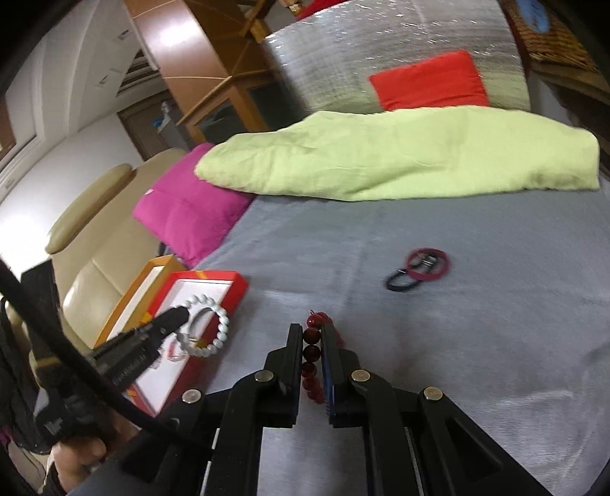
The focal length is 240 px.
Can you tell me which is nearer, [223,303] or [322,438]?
[322,438]

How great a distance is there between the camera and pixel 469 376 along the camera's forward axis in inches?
5.21

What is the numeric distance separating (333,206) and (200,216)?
13.06 inches

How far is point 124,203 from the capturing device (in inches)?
27.91

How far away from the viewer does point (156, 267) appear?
0.570 m

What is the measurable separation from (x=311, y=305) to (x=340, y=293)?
3.9 centimetres

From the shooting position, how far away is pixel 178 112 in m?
3.397

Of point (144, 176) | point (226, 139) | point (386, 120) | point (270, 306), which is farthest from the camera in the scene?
point (226, 139)

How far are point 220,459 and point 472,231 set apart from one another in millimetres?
321

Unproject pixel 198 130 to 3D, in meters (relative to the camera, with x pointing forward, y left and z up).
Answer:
(0.981, 0.528, 0.598)

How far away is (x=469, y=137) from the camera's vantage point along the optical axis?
305 mm

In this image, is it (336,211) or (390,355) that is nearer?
(390,355)

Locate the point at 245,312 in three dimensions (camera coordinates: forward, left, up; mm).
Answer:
(317, 85, -91)

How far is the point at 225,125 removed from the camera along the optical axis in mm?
924

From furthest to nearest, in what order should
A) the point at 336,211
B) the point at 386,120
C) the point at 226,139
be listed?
the point at 226,139 > the point at 386,120 > the point at 336,211

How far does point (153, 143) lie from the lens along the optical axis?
355.3 cm

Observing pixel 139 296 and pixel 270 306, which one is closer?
pixel 270 306

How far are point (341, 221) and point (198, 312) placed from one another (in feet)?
0.924

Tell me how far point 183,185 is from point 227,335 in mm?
481

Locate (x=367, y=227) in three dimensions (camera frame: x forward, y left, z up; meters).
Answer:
(0.347, -0.094, 0.032)

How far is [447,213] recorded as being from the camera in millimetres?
291

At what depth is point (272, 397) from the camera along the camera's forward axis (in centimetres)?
6.6

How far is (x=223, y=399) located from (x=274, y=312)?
0.235m
